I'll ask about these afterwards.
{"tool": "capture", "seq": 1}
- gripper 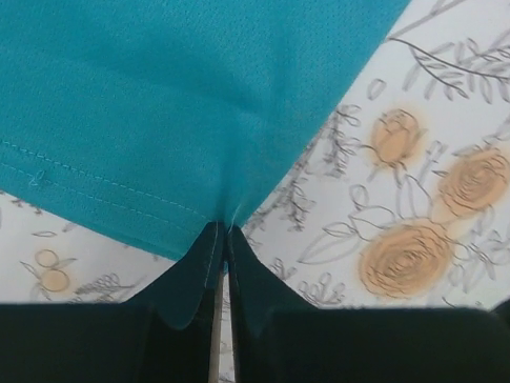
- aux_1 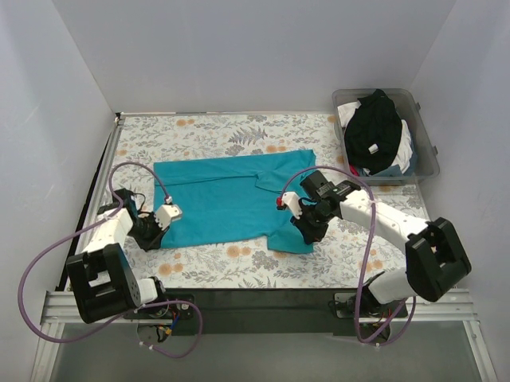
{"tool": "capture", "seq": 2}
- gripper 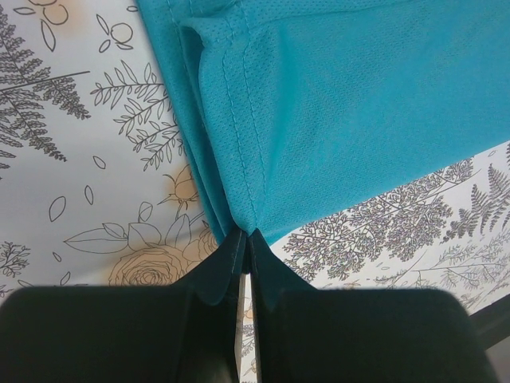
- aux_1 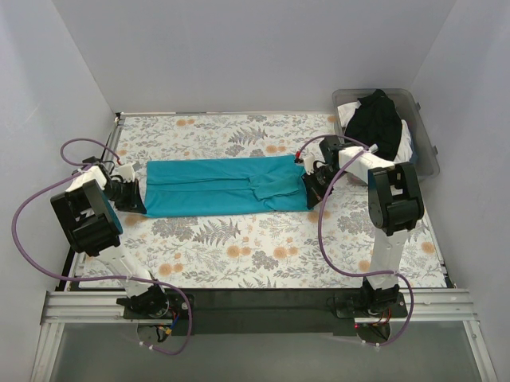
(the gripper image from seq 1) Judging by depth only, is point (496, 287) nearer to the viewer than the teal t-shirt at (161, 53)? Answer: no
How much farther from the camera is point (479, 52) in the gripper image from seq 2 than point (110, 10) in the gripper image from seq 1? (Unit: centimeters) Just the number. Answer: 5.3
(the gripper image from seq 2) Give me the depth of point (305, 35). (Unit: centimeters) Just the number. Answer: 12.7
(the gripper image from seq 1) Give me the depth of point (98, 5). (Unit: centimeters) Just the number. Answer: 11.4
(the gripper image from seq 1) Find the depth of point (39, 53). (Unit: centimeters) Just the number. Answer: 11.9
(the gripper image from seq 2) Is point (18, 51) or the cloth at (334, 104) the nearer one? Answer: point (18, 51)
